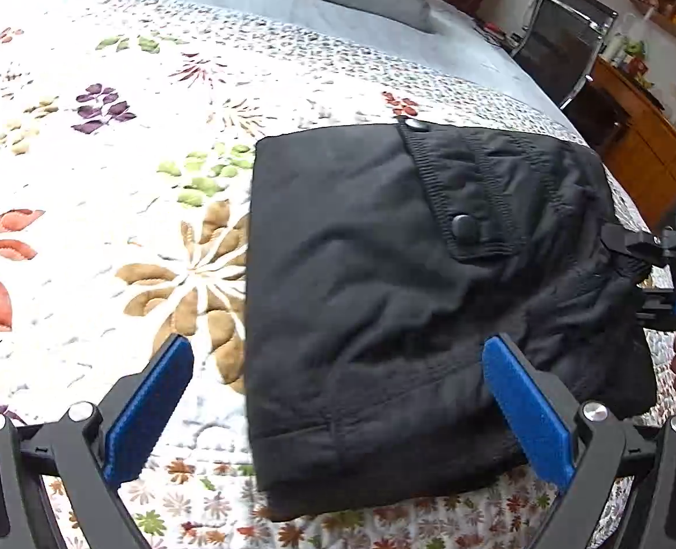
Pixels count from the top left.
Q: How far is the black chair near (562, 34) from where the picture was taken?
[a] 290.2 cm
[b] 206.4 cm
[c] 146.8 cm
[d] 104.4 cm
A: d
Q: Compared with the floral quilt near (47, 208), is point (240, 193) closer to the camera?
[a] Yes
[b] No
A: b
Q: Say the depth of point (182, 308).
[a] 14.0 cm
[b] 9.8 cm
[c] 28.1 cm
[d] 19.8 cm
A: d
Q: If you measured from the camera, would point (74, 147) or point (313, 43) be closer?
[a] point (313, 43)
[b] point (74, 147)
A: b
